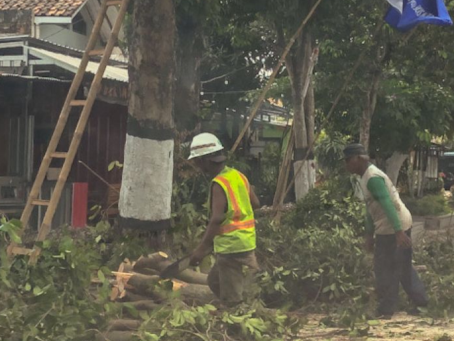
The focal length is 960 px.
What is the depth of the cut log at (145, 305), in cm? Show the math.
Endpoints: (128, 304), (160, 305)
Real size: about 24.0 cm
Size in pixels = sqrt((160 - 128)^2 + (305 - 304)^2) = 32 px
Distance from the camera = focal length * real size / size in pixels = 960 * 24.0 / 32 = 720.0 cm
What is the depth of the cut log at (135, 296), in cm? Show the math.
Endpoints: (118, 299), (152, 299)
Real size: about 26.2 cm
Size in pixels = 152 - 118 = 34 px
Distance from the camera = focal length * real size / size in pixels = 960 * 26.2 / 34 = 739.8 cm
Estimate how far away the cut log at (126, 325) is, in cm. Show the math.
Endpoints: (109, 325), (140, 324)
Real size: about 21.8 cm
Size in pixels = sqrt((140 - 109)^2 + (325 - 324)^2) = 31 px
Distance from the camera = focal length * real size / size in pixels = 960 * 21.8 / 31 = 675.1 cm
